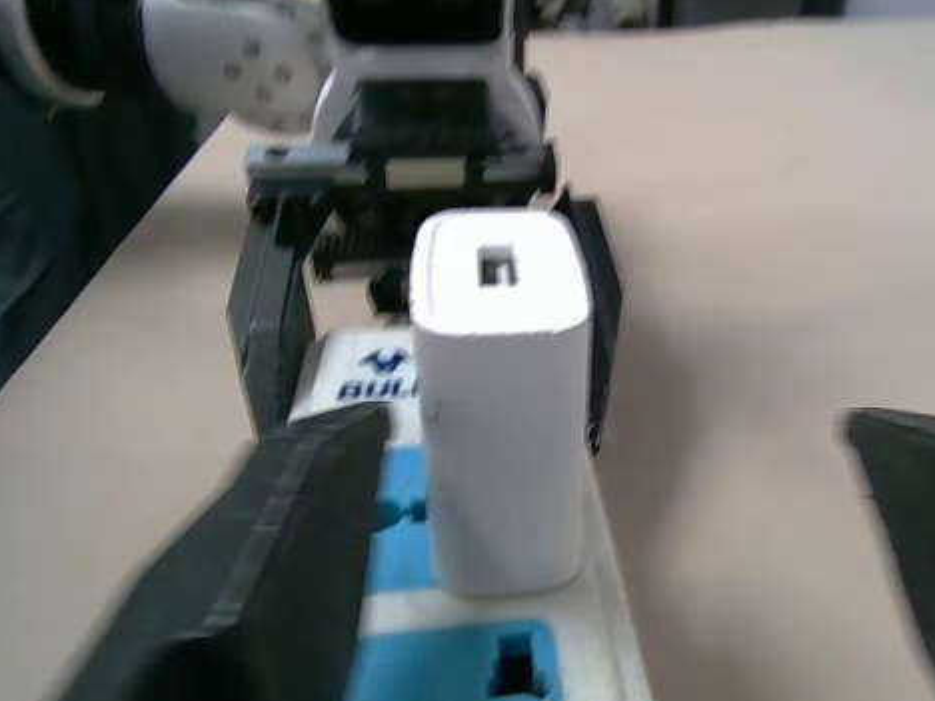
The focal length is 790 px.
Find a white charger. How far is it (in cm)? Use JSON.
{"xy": [500, 296], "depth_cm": 11.6}
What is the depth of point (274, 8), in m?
0.271
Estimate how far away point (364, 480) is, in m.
0.092
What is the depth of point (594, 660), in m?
0.117
